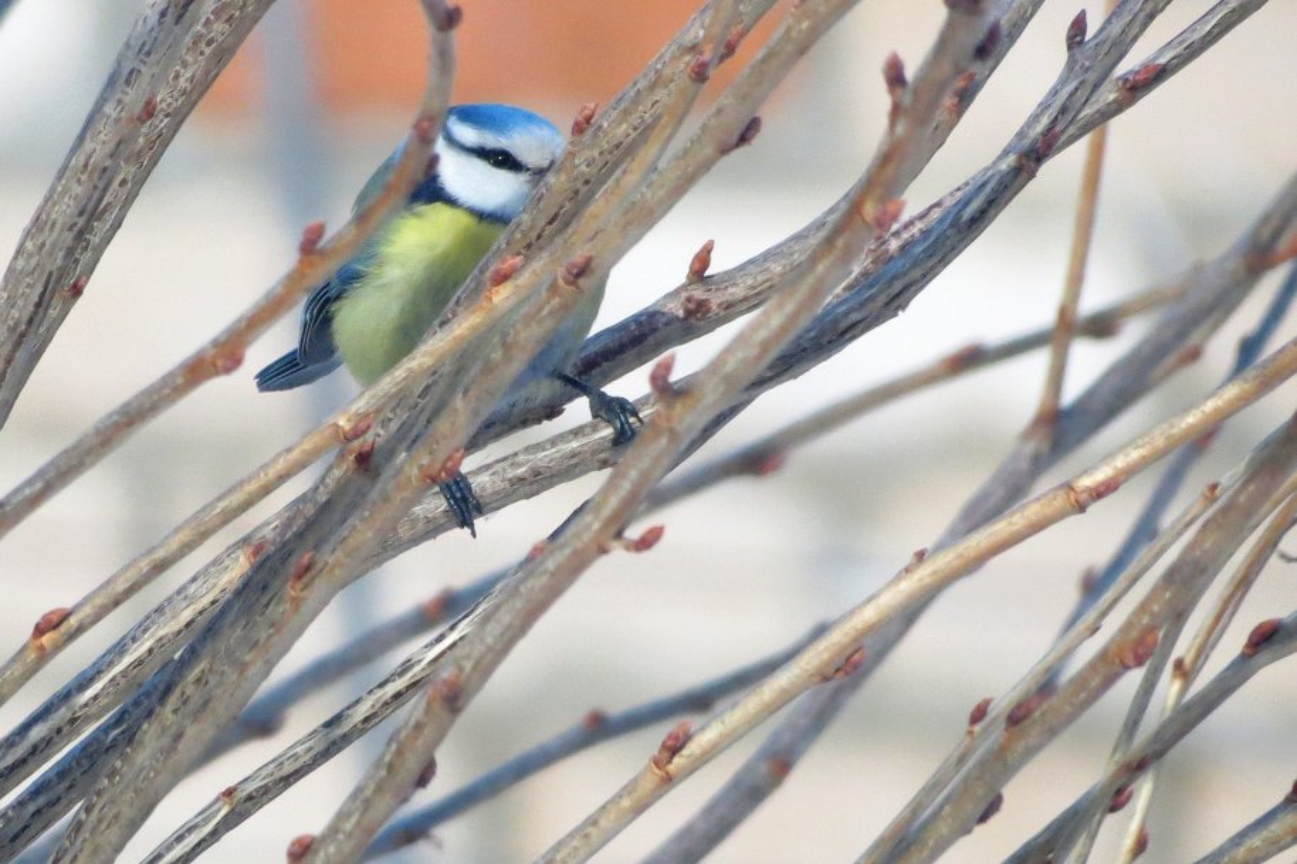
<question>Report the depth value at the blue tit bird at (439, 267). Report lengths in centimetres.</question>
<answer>Close to 60.6 centimetres.</answer>
